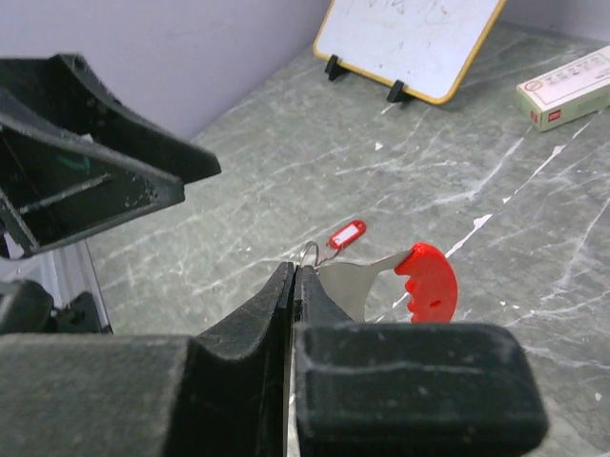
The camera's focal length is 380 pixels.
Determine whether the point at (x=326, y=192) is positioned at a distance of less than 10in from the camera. No
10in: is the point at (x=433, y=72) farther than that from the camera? Yes
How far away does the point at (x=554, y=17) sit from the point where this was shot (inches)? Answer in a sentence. The point at (x=554, y=17) sits 20.1in from the camera.
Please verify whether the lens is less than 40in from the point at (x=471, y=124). Yes
